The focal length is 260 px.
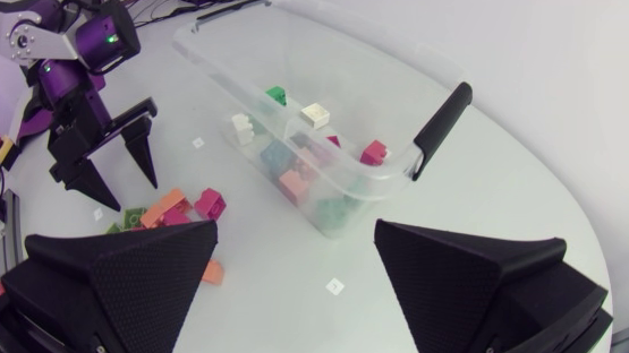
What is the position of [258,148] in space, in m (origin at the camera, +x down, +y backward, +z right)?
(-0.029, -0.270, -0.059)

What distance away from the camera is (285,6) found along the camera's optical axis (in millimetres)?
300

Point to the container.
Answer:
[393, 139]

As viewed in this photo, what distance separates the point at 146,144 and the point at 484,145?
0.52 m

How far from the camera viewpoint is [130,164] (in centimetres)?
33.4

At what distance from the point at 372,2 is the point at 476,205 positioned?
1.591 ft

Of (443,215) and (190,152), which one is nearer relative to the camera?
(443,215)

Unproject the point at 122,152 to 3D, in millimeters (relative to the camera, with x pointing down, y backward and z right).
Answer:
(-36, -345, -321)

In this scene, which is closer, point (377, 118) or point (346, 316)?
point (346, 316)

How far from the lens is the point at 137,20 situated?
0.70 metres

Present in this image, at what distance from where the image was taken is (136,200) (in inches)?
11.86

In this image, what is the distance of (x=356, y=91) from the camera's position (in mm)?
319

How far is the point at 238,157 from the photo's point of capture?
1.160 ft

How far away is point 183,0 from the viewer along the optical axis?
78.7 cm

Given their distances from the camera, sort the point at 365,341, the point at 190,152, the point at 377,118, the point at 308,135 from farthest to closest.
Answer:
the point at 190,152 > the point at 377,118 > the point at 365,341 > the point at 308,135

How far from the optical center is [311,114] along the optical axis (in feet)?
1.21

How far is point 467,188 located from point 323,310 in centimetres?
27.2

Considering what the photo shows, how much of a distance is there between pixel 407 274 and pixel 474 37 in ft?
1.68
